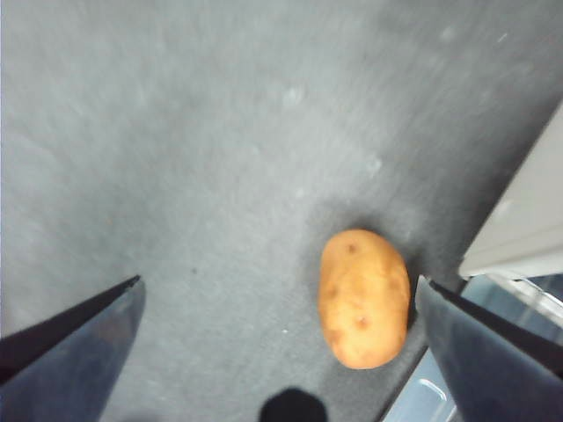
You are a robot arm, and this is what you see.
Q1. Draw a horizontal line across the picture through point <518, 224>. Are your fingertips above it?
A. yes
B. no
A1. B. no

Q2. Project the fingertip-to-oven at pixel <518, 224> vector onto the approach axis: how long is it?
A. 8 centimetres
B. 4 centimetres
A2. A. 8 centimetres

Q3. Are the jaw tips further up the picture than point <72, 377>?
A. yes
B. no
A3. A. yes

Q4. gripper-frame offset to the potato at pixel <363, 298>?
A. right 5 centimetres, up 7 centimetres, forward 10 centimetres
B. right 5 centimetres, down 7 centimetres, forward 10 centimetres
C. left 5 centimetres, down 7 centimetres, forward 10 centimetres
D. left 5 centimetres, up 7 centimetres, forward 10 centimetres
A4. B. right 5 centimetres, down 7 centimetres, forward 10 centimetres

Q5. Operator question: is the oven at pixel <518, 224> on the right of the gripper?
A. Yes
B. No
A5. A. Yes

